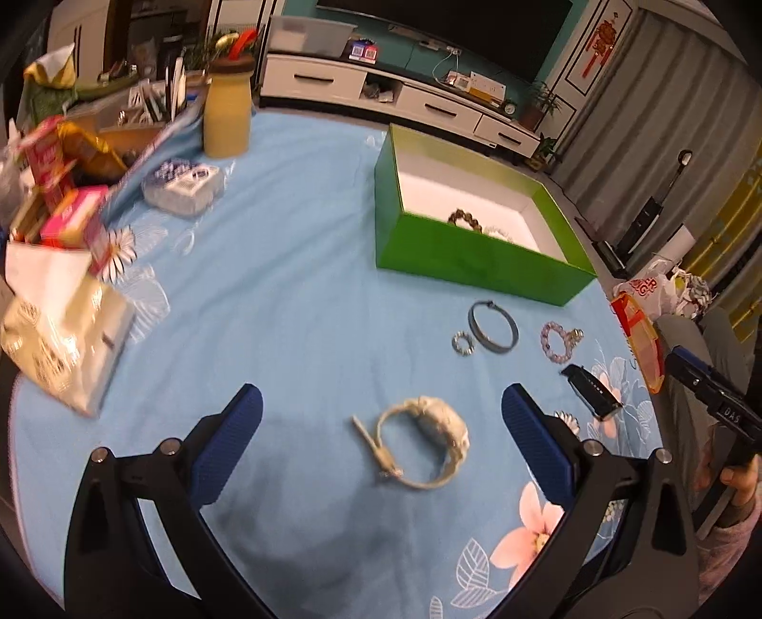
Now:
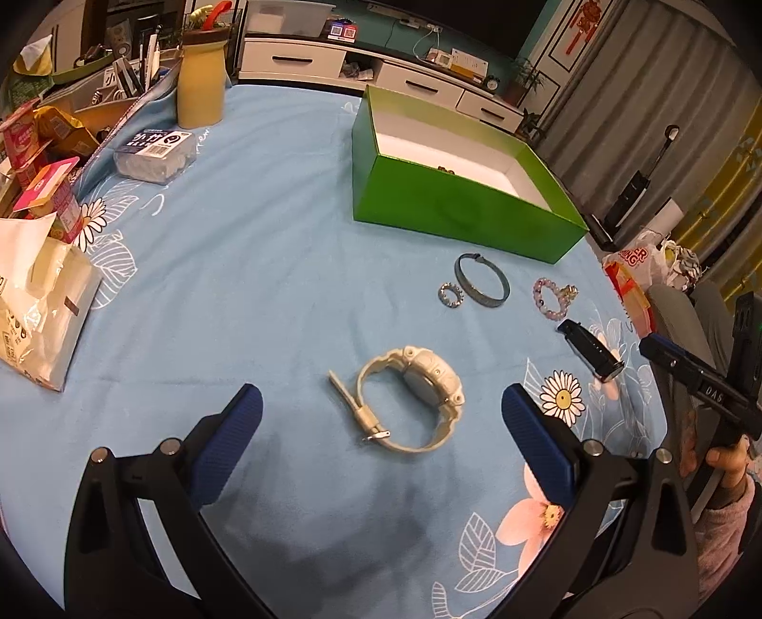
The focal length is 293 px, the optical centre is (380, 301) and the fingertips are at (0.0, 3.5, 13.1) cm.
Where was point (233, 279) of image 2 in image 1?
[263, 323]
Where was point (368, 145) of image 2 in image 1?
[392, 193]
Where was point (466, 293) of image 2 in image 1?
[478, 340]
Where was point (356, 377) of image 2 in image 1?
[376, 422]
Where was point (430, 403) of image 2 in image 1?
[439, 444]
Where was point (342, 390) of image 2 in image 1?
[363, 432]
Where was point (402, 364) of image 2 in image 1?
[417, 412]
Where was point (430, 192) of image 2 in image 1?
[449, 245]
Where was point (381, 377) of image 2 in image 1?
[398, 421]
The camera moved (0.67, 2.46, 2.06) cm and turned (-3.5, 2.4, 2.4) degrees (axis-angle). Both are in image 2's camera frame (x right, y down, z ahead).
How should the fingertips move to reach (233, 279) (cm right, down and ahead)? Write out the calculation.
Match in image 1: (263, 323)
Lens distortion: too large to triangulate
Depth by eye: about 18.8 cm
Right of the camera: about -10.4 cm
Down from the camera: about -1.6 cm
Offset = (right, down, depth) - fingertips = (-10.4, -1.6, 18.8) - (0.0, 3.5, 13.1) = (-10.4, -5.1, 5.7) cm
Between the fingers? no
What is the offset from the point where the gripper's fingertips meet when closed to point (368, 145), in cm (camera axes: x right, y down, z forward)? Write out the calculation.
Match in image 1: (392, 193)
Lens distortion: too large to triangulate
Depth by eye: about 23.4 cm
Right of the camera: about -1.1 cm
Down from the camera: about -13.8 cm
Offset = (right, down, depth) - fingertips = (-1.1, -13.8, 23.4) - (0.0, 3.5, 13.1) = (-1.1, -17.3, 10.3) cm
Between the fingers? no
